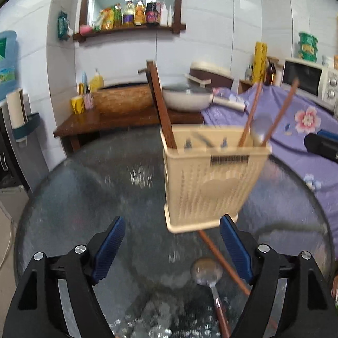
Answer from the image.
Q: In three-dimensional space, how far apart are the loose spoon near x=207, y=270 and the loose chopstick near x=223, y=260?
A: Approximately 0.03 metres
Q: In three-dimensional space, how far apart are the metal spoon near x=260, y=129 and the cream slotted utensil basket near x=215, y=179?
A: Approximately 0.10 metres
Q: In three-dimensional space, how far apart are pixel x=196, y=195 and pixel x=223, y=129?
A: Approximately 0.11 metres
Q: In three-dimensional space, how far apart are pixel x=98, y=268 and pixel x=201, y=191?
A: Approximately 0.16 metres
